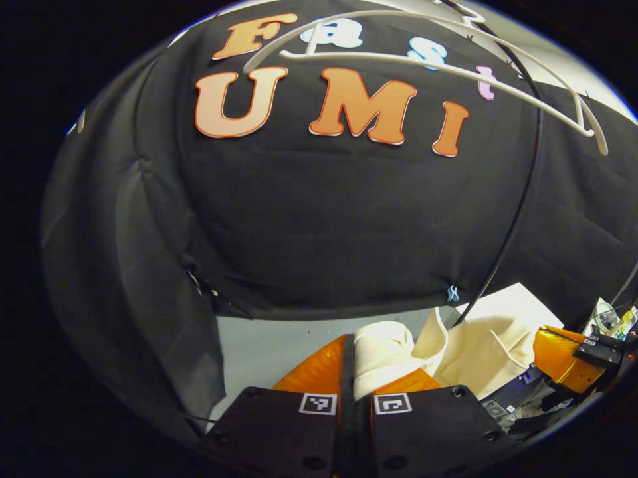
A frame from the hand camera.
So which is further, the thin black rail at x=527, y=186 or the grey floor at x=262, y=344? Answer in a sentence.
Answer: The grey floor is more distant.
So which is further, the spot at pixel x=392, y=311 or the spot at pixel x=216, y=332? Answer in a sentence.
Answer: The spot at pixel x=392, y=311 is more distant.
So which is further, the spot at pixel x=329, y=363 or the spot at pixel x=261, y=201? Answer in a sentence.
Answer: The spot at pixel x=261, y=201 is more distant.
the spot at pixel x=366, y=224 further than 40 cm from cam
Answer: yes
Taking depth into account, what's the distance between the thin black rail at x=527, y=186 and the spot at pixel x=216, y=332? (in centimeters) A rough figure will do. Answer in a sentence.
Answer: I get 153 cm.
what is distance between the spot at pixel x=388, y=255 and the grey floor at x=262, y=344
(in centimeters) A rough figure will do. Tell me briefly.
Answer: Roughly 92 cm in a straight line.
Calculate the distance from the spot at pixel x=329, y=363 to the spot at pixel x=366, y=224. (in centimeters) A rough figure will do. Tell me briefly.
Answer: Somewhere around 85 cm.
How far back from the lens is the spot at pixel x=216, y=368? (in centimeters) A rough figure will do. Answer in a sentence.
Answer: It's 85 cm away.
